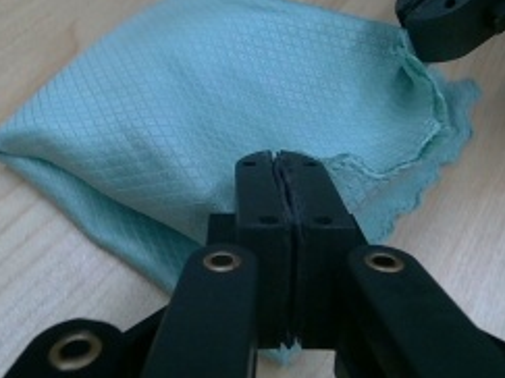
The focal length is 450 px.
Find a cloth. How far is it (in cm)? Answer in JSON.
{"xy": [237, 84], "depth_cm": 12.7}
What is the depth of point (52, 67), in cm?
17.0
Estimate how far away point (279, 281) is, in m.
0.076
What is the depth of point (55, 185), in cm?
14.0
